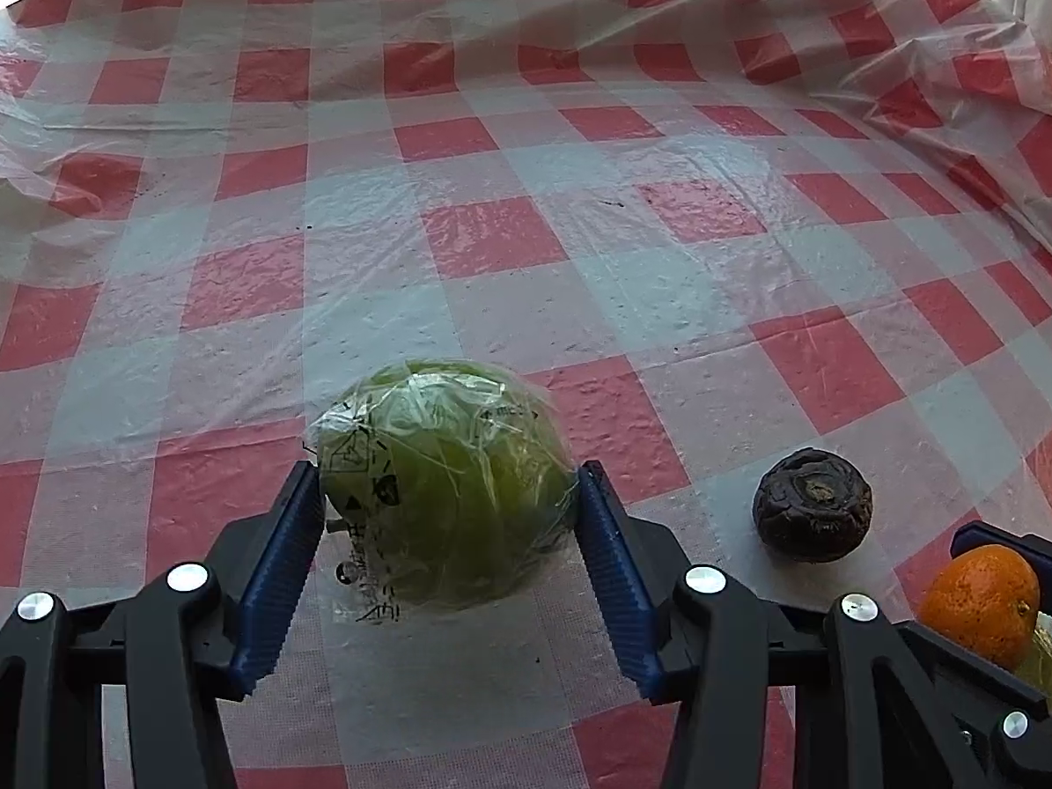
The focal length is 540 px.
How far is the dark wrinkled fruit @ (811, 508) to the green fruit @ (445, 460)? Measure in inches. ~3.9 in
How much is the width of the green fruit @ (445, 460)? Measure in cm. Probably around 4.6 cm.
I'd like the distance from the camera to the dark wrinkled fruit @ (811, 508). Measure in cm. 11.3 cm, roughly.
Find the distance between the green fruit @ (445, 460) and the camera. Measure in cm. About 9.8 cm.
